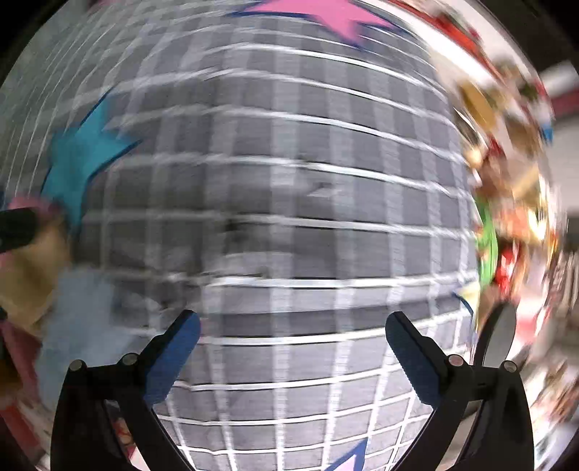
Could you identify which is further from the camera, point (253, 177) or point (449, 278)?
point (449, 278)

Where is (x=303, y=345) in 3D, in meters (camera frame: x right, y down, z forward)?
(0.007, 0.059, 0.127)

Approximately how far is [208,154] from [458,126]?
0.23 m

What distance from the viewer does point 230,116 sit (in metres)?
0.12

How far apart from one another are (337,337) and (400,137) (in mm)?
151

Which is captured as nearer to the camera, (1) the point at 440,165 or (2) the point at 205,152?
(2) the point at 205,152

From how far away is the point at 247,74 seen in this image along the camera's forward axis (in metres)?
0.12

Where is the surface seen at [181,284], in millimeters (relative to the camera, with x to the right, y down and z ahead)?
(-62, 21, 115)

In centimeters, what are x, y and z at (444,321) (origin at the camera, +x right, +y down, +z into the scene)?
(12.8, 6.1, 14.7)

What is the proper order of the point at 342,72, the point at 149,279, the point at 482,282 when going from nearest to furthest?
the point at 149,279
the point at 342,72
the point at 482,282

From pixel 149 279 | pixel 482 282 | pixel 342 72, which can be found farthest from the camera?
pixel 482 282

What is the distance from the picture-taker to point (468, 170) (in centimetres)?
15.2

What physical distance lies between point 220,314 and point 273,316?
30mm

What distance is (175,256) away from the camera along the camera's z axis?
11.4 cm

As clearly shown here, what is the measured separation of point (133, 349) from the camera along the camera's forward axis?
4.23 inches

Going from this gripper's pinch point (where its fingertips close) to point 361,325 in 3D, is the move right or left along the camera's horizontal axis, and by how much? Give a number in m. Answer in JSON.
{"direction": "right", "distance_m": 0.044}

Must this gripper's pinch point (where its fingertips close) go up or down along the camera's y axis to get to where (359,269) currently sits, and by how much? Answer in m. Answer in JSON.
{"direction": "up", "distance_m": 0.023}

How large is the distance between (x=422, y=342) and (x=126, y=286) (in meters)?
0.16

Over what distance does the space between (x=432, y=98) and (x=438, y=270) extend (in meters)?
0.16

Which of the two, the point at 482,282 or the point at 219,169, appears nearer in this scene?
the point at 219,169

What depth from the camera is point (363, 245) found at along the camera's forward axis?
13.5 cm

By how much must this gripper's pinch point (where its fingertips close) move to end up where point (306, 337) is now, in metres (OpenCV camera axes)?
(0.008, 0.018, -0.002)

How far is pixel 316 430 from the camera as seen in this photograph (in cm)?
13.1

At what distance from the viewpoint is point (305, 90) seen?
0.13 meters

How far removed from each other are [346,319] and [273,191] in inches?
3.51

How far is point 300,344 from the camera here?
0.415 ft

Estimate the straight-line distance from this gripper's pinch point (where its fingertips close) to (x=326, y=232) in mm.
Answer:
50
